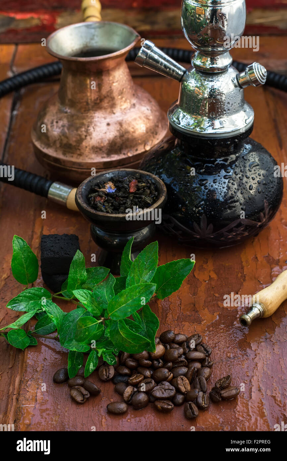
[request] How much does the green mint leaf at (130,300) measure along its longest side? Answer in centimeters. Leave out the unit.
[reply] 3.3
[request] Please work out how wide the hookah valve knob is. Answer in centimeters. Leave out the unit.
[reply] 1.5
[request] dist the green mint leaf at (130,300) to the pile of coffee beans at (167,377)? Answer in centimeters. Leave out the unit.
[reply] 6.2
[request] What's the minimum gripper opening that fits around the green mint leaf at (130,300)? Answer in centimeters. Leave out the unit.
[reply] 1.5
